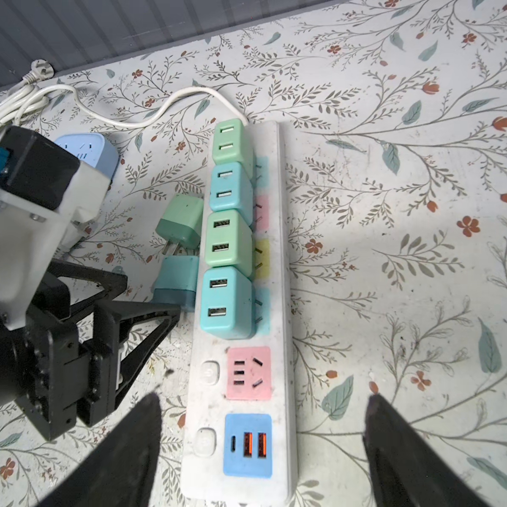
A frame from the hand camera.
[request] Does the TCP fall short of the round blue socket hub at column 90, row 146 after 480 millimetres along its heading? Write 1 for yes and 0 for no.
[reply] 0
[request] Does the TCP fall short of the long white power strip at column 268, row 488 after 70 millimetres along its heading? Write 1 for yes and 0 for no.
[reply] 0
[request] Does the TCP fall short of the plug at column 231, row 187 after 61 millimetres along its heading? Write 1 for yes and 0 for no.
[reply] 1
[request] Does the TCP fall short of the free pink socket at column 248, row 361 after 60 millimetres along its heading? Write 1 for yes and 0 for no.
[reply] 1
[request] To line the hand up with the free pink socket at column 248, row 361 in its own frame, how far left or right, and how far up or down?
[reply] The sideways and vertical offset from the gripper's axis to the free pink socket at column 248, row 361 is 9 millimetres to the left and 79 millimetres down.
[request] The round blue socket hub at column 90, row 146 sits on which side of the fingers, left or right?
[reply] The round blue socket hub at column 90, row 146? left.
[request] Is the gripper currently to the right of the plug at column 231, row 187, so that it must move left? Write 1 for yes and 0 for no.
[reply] 1
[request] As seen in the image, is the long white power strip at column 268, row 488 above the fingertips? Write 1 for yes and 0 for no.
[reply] 0.
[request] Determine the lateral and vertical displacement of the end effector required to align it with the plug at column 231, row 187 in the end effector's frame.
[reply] The sideways and vertical offset from the gripper's axis to the plug at column 231, row 187 is 22 millimetres to the left and 27 millimetres up.
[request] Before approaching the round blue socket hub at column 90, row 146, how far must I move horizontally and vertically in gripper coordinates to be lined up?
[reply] You'd move 212 millimetres to the left and 32 millimetres up.
